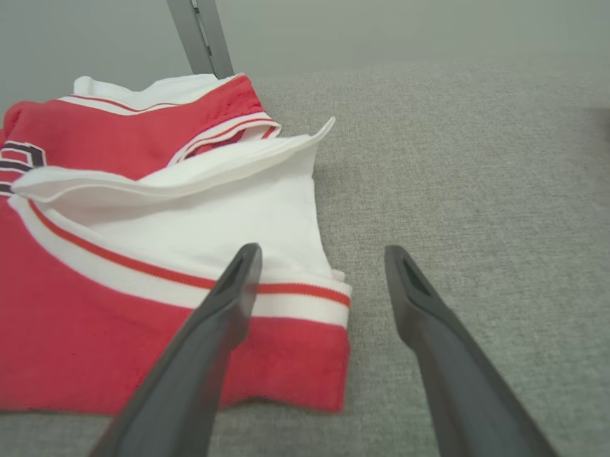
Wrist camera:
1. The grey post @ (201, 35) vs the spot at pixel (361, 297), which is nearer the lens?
the spot at pixel (361, 297)
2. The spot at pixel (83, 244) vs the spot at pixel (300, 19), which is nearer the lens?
the spot at pixel (83, 244)
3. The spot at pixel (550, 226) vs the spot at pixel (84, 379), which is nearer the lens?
the spot at pixel (84, 379)
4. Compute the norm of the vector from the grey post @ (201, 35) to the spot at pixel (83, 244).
about 54.2cm
